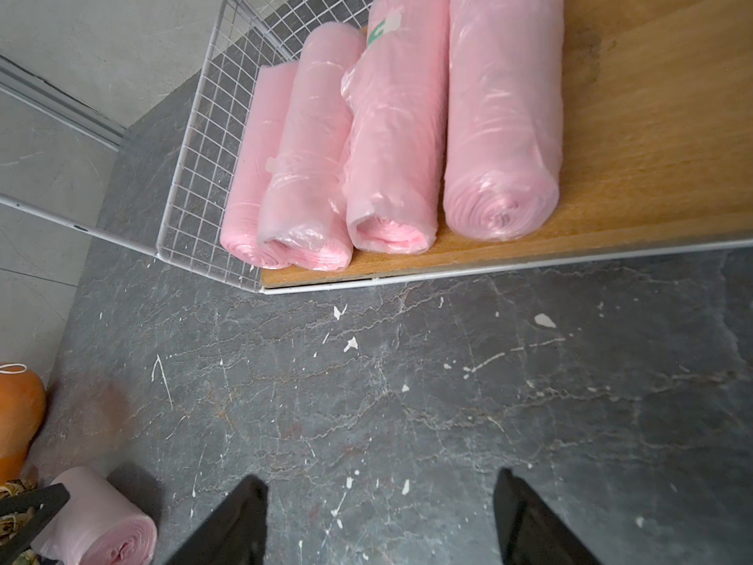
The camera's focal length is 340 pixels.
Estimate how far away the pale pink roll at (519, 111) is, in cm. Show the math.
True size ~ 4.4 cm
Edge pixels: (449, 110), (562, 113)
Size in pixels = sqrt((562 - 449)**2 + (113 - 110)**2) = 113 px
Distance from the camera = focal length * true size / size in pixels = 340 * 4.4 / 113 = 13.2 cm
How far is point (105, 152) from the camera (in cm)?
68.0
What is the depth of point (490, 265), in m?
0.167
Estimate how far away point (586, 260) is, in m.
0.148
